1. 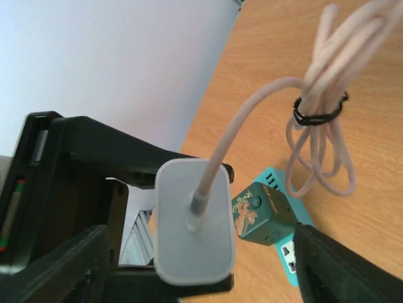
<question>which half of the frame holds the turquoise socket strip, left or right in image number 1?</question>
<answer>right</answer>
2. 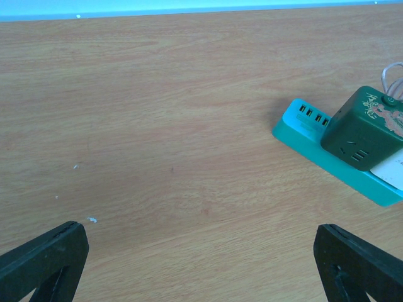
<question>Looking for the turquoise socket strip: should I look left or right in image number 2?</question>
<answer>right</answer>
